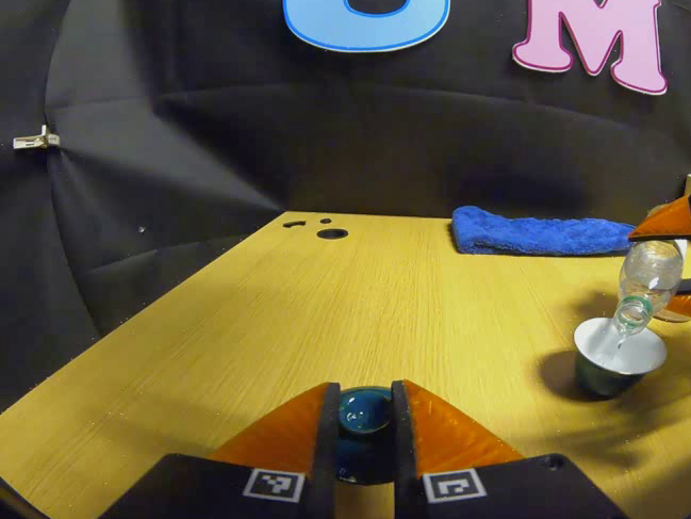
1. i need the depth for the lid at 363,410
Approx. 12.3 cm.
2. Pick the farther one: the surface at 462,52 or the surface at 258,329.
The surface at 462,52.
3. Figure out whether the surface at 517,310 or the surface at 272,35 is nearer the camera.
The surface at 517,310.
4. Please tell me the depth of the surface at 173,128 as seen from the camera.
Approx. 57.6 cm.
